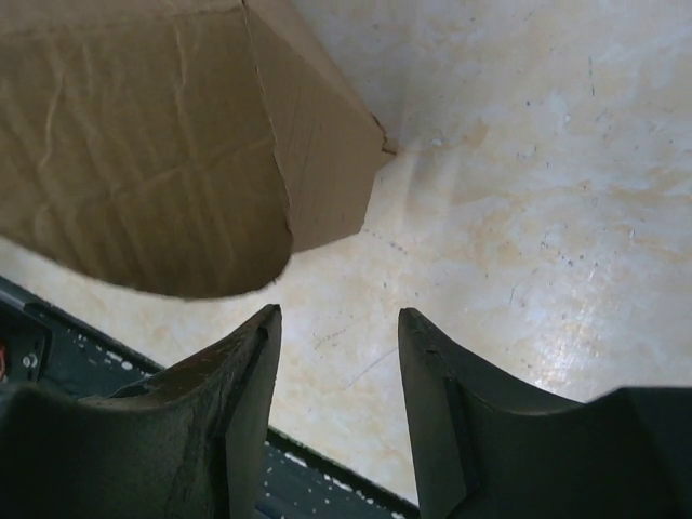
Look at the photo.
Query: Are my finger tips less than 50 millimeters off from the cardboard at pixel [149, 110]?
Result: no
